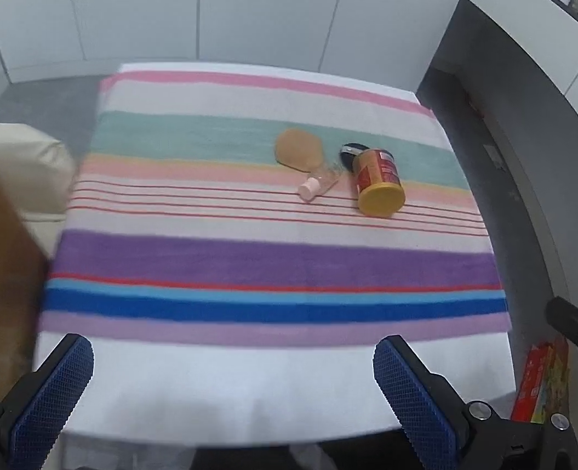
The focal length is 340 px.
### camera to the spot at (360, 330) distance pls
0.328 m

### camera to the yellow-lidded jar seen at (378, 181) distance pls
0.366 m

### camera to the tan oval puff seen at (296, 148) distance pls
0.417 m

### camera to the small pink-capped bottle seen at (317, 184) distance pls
0.387 m

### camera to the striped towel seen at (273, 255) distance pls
0.348 m

